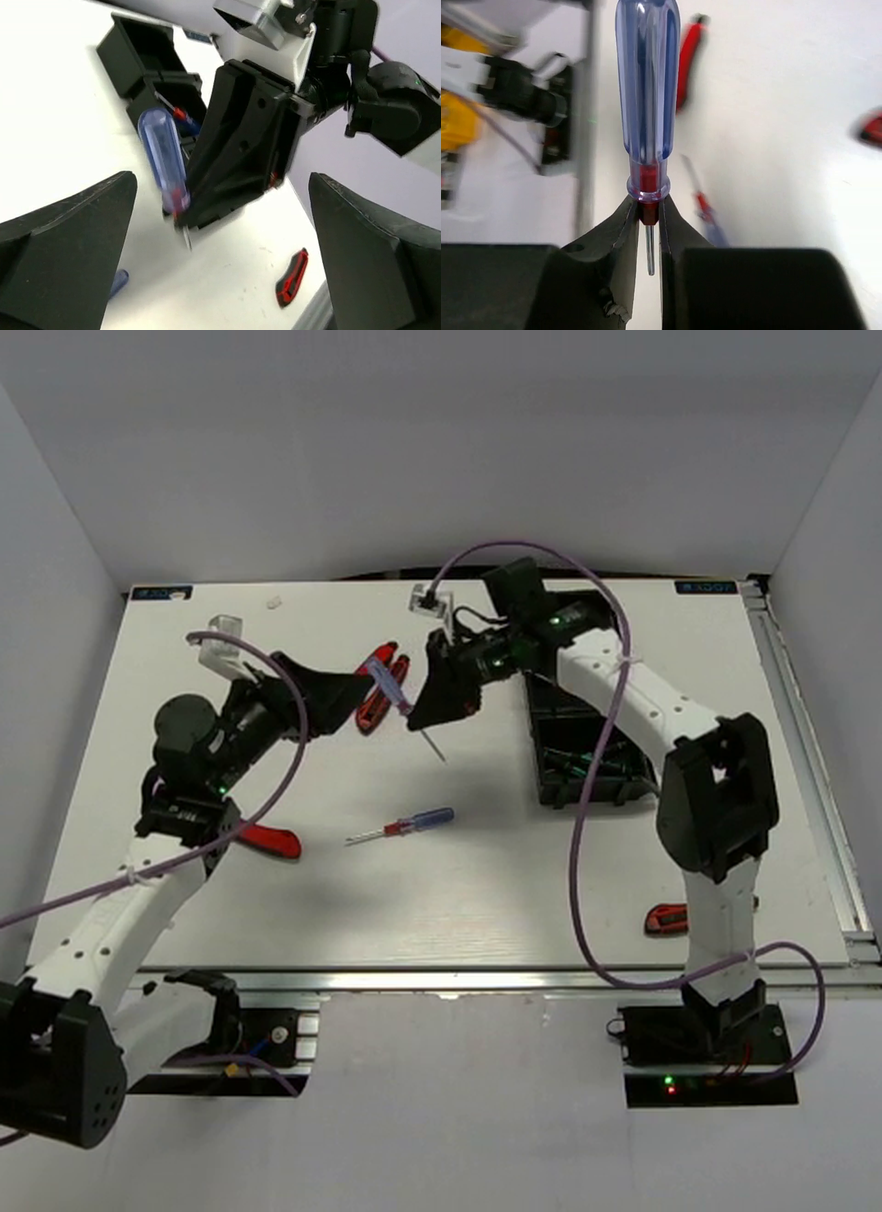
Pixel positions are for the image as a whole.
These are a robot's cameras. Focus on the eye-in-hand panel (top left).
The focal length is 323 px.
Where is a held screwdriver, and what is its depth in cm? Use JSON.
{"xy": [161, 157], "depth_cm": 20.5}
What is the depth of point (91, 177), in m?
0.427
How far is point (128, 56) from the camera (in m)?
0.500
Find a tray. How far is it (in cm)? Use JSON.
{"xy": [144, 47], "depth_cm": 62.1}
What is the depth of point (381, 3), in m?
0.727
